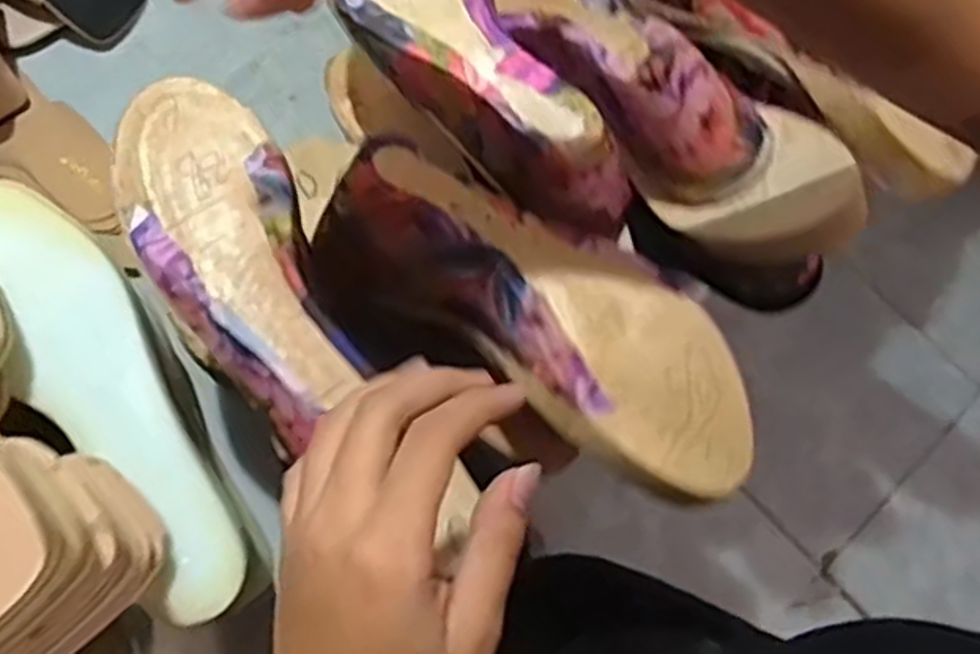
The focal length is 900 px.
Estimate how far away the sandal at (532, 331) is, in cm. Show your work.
Endpoints: (316, 230), (754, 446)
Real span ~ 22.7 cm
Span in pixels = sqrt((754 - 316)**2 + (446 - 230)**2) = 488 px
Depth = focal length * real span / span in pixels = 900 * 22.7 / 488 = 41.9 cm
